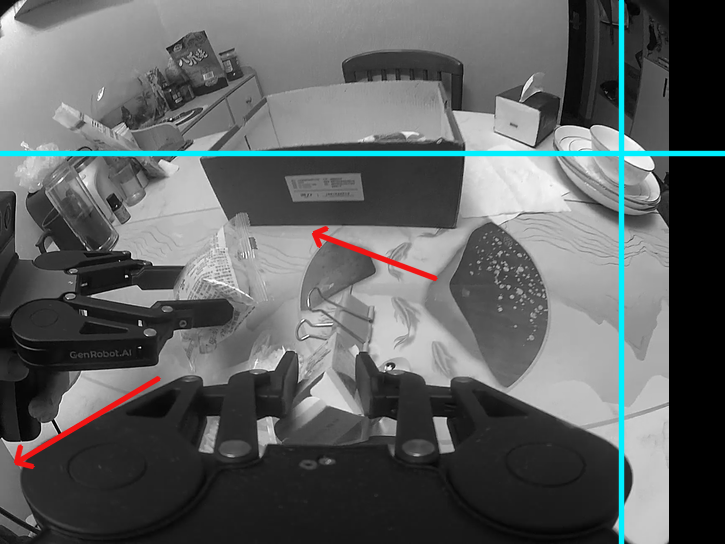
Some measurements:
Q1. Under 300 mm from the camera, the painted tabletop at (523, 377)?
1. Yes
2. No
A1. 1.

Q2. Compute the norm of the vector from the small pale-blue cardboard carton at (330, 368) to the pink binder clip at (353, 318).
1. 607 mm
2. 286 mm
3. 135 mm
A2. 3.

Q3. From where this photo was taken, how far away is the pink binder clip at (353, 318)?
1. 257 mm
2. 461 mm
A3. 1.

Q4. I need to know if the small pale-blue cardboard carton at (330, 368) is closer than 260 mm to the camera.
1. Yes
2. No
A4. 1.

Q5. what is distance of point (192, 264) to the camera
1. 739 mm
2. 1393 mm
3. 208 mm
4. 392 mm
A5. 3.

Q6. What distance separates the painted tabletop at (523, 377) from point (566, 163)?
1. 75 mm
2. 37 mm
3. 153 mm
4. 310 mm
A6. 4.

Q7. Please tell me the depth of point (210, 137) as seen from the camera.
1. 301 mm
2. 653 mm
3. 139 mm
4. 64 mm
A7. 2.

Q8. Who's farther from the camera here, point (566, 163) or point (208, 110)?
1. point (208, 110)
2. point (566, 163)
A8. 1.

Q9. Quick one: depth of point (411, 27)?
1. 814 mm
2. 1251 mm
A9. 1.

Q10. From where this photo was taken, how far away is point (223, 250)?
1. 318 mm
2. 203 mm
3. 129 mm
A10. 2.

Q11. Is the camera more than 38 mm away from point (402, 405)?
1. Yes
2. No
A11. 1.

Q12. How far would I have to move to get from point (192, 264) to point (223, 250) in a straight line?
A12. 28 mm

